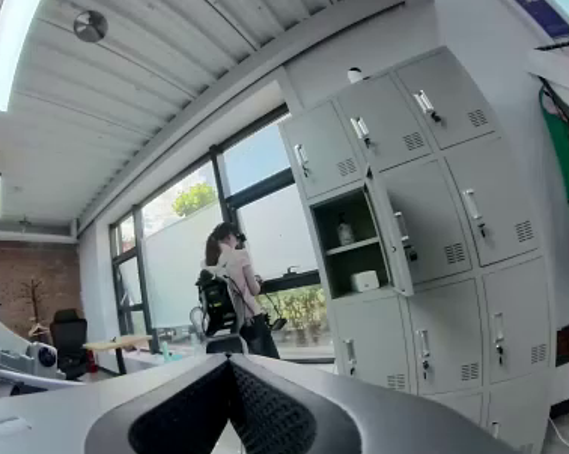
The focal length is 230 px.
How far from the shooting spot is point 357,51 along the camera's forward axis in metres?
1.445

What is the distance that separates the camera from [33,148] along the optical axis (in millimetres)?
1403

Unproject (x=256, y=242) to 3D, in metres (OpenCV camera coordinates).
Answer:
(-0.242, 0.140, 1.994)

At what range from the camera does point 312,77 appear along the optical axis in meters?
1.586

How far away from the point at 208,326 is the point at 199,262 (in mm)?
1219

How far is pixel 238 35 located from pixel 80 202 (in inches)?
129.61

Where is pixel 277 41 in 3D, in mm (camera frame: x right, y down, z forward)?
(15, -1496, 1578)

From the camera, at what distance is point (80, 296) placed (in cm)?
308.3

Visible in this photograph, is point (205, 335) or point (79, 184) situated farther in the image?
point (79, 184)

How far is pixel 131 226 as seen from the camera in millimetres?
3041

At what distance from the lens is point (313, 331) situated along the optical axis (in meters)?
1.829

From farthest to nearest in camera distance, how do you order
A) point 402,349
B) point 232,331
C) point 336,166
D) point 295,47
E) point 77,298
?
1. point 77,298
2. point 295,47
3. point 232,331
4. point 336,166
5. point 402,349

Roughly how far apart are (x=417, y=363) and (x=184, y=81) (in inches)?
93.13

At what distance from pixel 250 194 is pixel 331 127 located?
3.760 ft

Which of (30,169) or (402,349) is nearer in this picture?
(402,349)

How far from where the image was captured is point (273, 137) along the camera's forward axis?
81.64 inches

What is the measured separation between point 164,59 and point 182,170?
1.391m

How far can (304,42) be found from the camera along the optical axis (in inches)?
60.12

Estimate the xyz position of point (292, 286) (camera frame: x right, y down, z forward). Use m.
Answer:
(0.074, 0.469, 1.788)

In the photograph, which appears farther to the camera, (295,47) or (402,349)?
(295,47)

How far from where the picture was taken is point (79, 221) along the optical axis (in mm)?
3180

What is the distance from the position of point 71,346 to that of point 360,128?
345.1cm

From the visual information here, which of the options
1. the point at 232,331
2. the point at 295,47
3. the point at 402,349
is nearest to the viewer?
the point at 402,349
